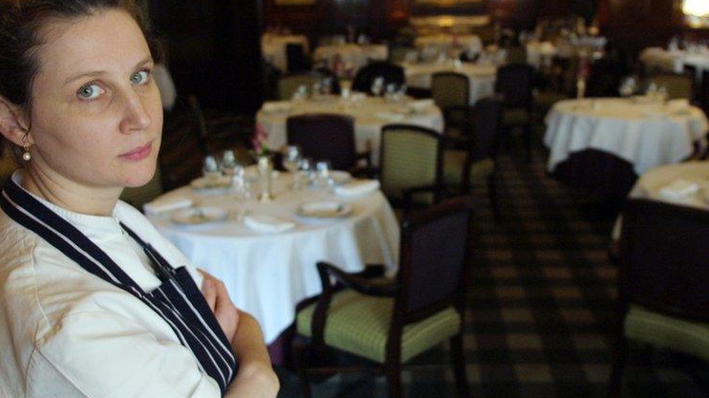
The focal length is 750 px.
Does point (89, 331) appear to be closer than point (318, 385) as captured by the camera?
Yes

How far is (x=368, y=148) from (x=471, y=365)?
2249 mm

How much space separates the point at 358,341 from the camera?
3067 mm

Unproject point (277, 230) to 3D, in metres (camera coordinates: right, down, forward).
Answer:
(-0.34, 0.14, 3.31)

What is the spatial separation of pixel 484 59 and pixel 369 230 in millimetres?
7256

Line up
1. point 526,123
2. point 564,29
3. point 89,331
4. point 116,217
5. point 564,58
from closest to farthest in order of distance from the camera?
point 89,331 → point 116,217 → point 526,123 → point 564,58 → point 564,29

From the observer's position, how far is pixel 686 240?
2830 millimetres

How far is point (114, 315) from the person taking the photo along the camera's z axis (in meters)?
0.90

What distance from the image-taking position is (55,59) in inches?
37.8

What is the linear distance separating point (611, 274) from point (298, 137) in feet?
7.65

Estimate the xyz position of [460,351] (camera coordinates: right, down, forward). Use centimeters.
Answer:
(47, 68, 330)

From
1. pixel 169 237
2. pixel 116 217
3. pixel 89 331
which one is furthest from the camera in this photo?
pixel 169 237

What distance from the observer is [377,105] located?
6738mm

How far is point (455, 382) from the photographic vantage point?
11.2 ft

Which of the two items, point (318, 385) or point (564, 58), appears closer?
point (318, 385)

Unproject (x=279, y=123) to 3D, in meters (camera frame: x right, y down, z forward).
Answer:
(-0.61, -0.62, 6.18)

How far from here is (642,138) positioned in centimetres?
571

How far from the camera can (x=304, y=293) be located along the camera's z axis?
335 cm

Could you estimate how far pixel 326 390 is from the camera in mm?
3642

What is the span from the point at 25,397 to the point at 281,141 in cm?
538

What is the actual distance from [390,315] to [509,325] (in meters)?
1.40

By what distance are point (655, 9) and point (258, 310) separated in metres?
11.2

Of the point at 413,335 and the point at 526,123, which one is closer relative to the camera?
the point at 413,335
